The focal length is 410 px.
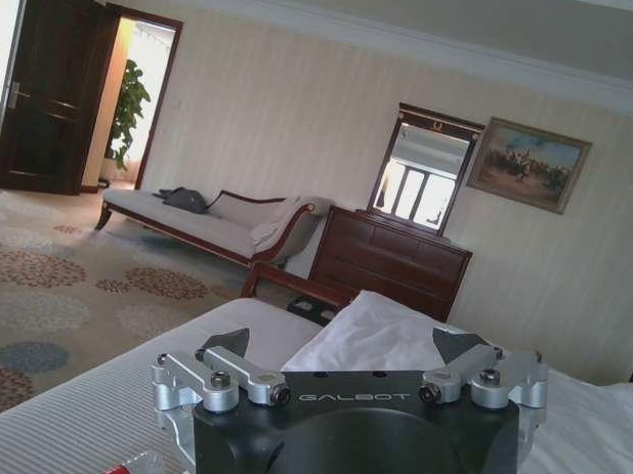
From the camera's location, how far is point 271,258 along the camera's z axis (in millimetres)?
3158

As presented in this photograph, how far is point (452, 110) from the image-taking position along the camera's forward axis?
3.461 meters

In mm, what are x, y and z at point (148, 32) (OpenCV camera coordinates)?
(-1856, -2257, 4480)

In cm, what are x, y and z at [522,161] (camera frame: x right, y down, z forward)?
(171.7, -63.0, 334.2)

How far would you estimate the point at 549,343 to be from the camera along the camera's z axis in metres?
3.363

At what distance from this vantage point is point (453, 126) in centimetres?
342.4

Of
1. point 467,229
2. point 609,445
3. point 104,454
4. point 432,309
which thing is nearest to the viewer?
point 104,454

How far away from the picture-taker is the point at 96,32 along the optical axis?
4167 millimetres

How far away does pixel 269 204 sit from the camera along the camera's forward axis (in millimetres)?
3752

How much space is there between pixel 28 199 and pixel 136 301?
2.199 metres

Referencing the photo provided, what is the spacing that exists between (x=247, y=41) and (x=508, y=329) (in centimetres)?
354.3

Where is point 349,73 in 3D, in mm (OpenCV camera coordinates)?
(300, -1473, 3652)

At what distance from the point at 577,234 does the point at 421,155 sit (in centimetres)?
143.1

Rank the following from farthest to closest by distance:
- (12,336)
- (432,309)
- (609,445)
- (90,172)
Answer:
1. (90,172)
2. (432,309)
3. (12,336)
4. (609,445)

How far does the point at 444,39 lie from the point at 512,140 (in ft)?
3.352

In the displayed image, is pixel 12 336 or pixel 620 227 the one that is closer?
pixel 12 336

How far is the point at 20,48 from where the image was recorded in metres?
3.587

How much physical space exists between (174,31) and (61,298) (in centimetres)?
302.3

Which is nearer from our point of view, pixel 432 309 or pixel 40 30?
pixel 432 309

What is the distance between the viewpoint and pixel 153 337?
2.069m

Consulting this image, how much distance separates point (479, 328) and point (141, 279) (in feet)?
9.041

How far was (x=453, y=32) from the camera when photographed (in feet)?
10.566

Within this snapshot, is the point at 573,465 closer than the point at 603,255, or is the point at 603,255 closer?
the point at 573,465
